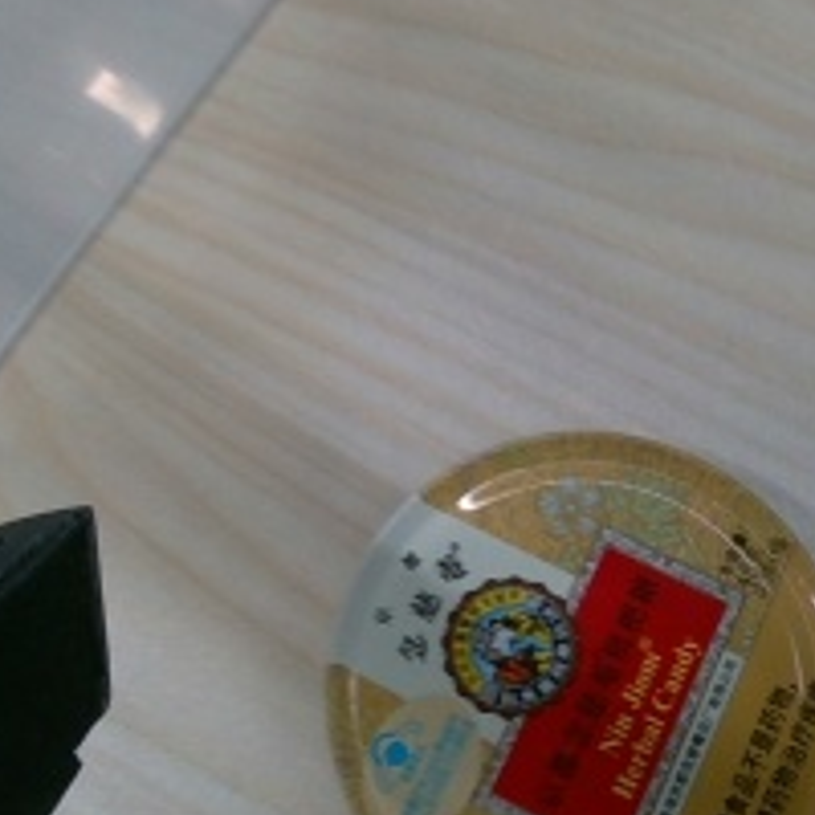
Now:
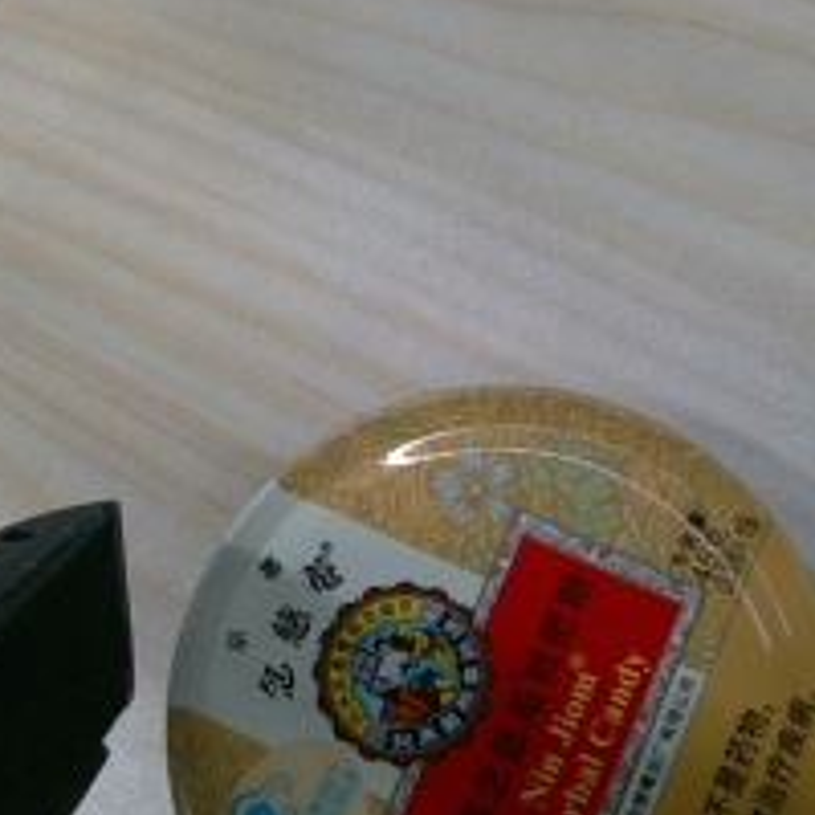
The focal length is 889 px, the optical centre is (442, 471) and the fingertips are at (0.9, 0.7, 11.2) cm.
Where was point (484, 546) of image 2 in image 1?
[576, 552]
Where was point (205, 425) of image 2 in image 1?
[341, 456]
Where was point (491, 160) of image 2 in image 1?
[575, 259]
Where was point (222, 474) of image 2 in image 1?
[352, 495]
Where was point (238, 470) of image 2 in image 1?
[366, 493]
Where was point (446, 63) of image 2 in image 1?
[542, 182]
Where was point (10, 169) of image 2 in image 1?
[193, 249]
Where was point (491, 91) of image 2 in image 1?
[577, 206]
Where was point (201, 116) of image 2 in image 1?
[347, 215]
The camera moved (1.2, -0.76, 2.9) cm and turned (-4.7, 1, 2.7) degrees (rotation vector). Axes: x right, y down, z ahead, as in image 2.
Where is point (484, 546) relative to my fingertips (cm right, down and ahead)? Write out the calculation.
Match in image 1: (576, 552)
Lens distortion: small
With the camera's turn undone = (576, 552) rotated by (4.7, -1, -2.7) degrees = (562, 473)
Parallax in x = 562 - 484 = 78 px
Pixels from centre = 562 - 442 = 120 px
Depth = (focal length · move right - pixels from centre · move ahead) / parallax = (889 · 1.2 - 120 · 2.9) / 78 = (1066.8 - 348) / 78 = 718.8 / 78 = 9.2 cm
Right of the camera = (x - centre x) · depth / focal length = (484 - 442) · 9.2 / 889 = 0.4 cm
Down from the camera = (y - centre y) · depth / focal length = (546 - 471) · 9.2 / 889 = 0.8 cm
From the fingertips = (right, down, depth) - fingertips = (0.4, 0.8, 9.2) - (0.9, 0.7, 11.2) = (-0.5, 0.1, -2.0) cm
Would the fingertips close on that exact spot? yes
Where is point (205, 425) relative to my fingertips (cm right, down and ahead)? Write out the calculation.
Match in image 1: (341, 456)
Lens distortion: small
With the camera's turn undone = (341, 456) rotated by (4.7, -1, -2.7) degrees = (322, 388)
Parallax in x = 322 - 205 = 117 px
Pixels from centre = 322 - 442 = -120 px
Depth = (focal length · move right - pixels from centre · move ahead) / parallax = (889 · 1.2 - (-120) · 2.9) / 117 = (1066.8 - (-348)) / 117 = 1414.8 / 117 = 12.1 cm
Right of the camera = (x - centre x) · depth / focal length = (205 - 442) · 12.1 / 889 = -3.2 cm
Down from the camera = (y - centre y) · depth / focal length = (425 - 471) · 12.1 / 889 = -0.6 cm
From the fingertips = (right, down, depth) - fingertips = (-3.2, -0.6, 12.1) - (0.9, 0.7, 11.2) = (-4.1, -1.3, 0.9) cm
Would the fingertips close on that exact spot? maybe
